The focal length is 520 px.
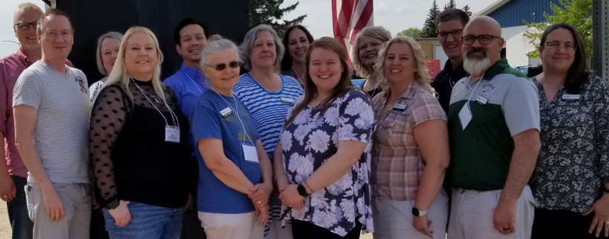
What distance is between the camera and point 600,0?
10.8 ft

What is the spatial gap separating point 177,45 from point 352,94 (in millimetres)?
1508

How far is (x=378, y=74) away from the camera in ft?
10.3

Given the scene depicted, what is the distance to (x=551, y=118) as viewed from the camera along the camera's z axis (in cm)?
300

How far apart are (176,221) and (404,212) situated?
124 cm

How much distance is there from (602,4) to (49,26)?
3261 millimetres

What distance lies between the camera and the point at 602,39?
333 cm

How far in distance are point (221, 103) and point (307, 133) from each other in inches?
18.9

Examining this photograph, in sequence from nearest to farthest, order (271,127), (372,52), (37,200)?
(37,200)
(271,127)
(372,52)

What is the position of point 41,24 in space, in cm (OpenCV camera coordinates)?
(-142, -51, 281)

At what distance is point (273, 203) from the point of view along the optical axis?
10.3ft

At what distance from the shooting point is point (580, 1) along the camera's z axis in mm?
21883

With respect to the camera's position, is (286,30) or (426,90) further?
(286,30)

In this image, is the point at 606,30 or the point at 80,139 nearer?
the point at 80,139

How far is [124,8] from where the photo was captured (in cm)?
397

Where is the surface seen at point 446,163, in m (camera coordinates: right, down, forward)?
(0.76, 0.24, 2.82)

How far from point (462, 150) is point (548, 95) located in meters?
0.71

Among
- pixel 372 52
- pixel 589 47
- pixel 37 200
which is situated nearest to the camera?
pixel 37 200

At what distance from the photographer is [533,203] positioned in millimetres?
2873

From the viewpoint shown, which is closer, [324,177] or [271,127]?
[324,177]

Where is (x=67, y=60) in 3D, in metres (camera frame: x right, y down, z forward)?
(-1.66, -0.41, 3.66)

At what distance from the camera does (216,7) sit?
14.4 feet

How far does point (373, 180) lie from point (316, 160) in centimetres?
40
